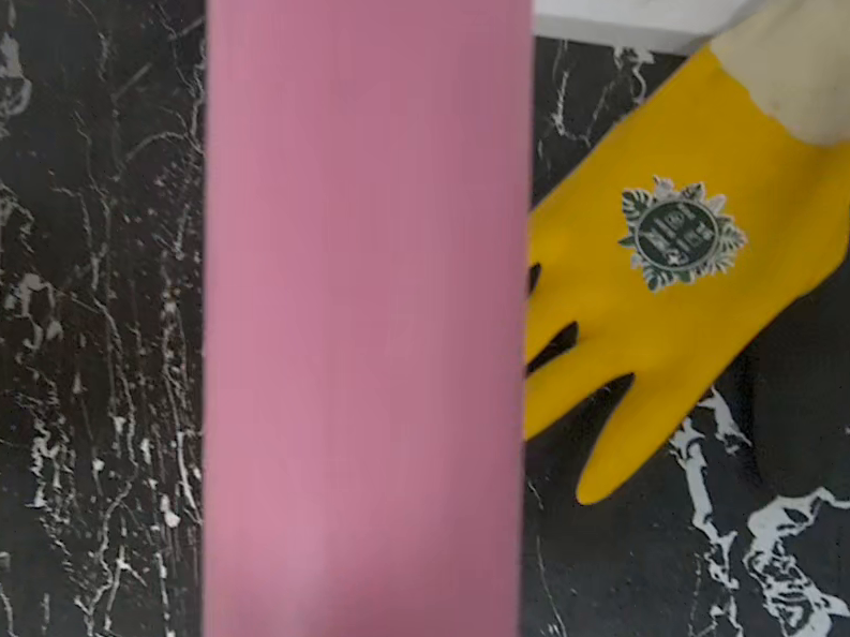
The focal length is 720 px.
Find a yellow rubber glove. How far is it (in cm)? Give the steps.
Pixel: (694, 227)
Endpoints: (646, 101), (824, 276)
Size in the image = √((824 - 646)² + (276 - 101)²) = 250 px
Actual size ≈ 9.1 cm
Depth = focal length × actual size / size in the image = 720 × 9.1 / 250 = 26.2 cm
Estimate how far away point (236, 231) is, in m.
0.069
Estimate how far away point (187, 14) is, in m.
0.388
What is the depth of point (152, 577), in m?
0.336
